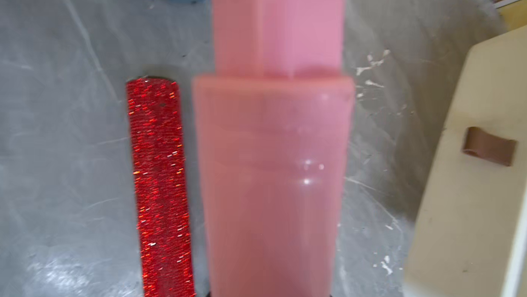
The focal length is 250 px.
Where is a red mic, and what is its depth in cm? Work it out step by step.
Position in the image: (161, 210)
Edges: (138, 230), (190, 227)
Span in the image = sqrt((190 - 138)**2 + (230 - 227)**2) = 52 px
True span ~ 3.8 cm
Distance from the camera = focal length * true span / span in the image = 250 * 3.8 / 52 = 18.3 cm
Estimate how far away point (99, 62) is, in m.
0.202
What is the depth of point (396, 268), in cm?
33.9
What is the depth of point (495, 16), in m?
0.414
